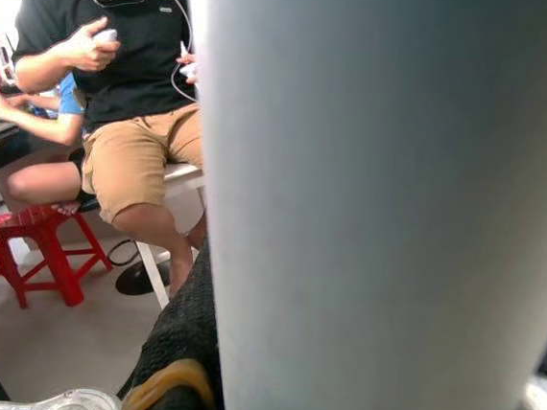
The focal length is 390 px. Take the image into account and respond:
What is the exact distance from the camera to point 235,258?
6.3cm

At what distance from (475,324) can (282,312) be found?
0.092ft

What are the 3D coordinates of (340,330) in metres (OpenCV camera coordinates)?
(0.010, 0.018, 0.057)

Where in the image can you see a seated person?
[128, 85]

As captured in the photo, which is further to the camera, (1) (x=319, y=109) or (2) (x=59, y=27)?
(2) (x=59, y=27)

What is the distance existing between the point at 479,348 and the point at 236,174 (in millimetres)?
45

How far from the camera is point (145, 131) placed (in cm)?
101.5

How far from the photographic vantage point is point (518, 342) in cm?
6.0

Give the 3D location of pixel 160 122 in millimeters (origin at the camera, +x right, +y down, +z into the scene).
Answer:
(-298, -220, 1034)

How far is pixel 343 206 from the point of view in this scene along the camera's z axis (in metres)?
0.05

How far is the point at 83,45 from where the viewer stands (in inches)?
35.61

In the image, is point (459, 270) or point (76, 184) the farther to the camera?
point (76, 184)

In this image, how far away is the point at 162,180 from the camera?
3.244 ft

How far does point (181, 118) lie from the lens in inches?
41.00

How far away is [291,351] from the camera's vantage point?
6.1 centimetres

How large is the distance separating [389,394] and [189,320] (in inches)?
1.40

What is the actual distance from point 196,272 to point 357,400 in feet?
0.13
